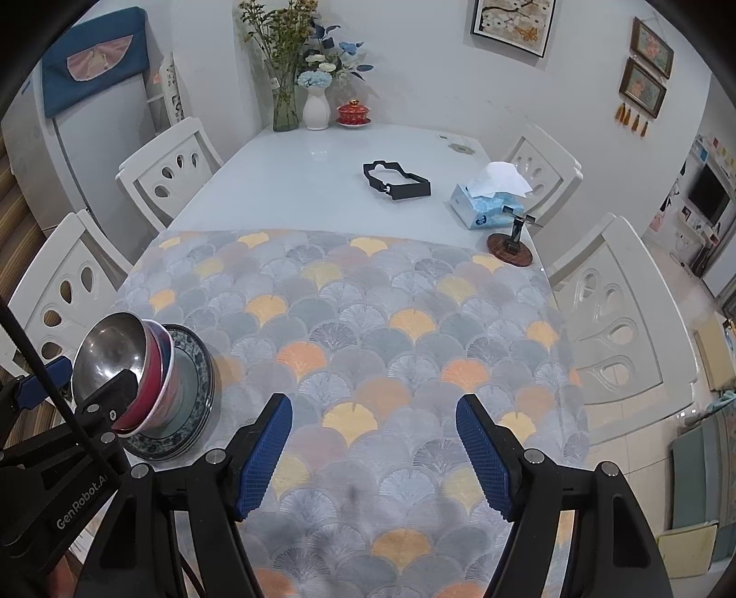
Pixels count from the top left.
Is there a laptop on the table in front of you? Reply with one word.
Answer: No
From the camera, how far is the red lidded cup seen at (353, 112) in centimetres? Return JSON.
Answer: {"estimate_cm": 72.4}
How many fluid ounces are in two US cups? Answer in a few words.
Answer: 16 fluid ounces
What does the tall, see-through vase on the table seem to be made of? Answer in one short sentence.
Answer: It seems to be made of clear glass.
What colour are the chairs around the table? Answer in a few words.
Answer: They are white.
